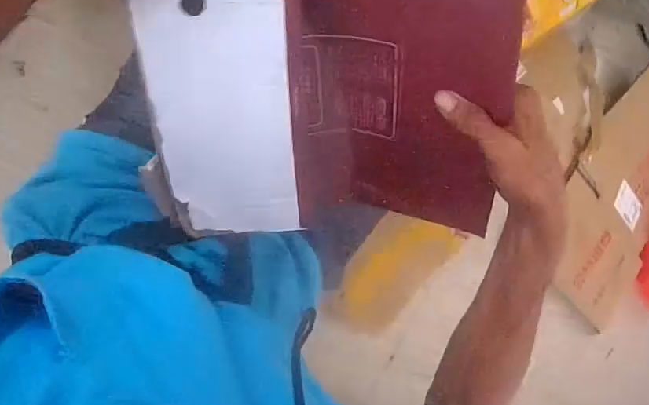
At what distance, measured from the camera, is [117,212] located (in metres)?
0.40

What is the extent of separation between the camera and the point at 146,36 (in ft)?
1.02

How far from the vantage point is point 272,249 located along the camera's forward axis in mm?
495

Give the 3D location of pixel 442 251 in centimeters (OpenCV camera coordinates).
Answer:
(19.8, 8.4, 79.7)

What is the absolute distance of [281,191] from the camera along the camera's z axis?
1.320 feet

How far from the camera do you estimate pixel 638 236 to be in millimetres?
1020

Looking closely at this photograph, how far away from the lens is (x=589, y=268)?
0.99 m

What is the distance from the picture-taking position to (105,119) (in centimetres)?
45.2

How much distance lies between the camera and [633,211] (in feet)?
3.32

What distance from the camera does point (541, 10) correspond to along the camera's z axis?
0.66m
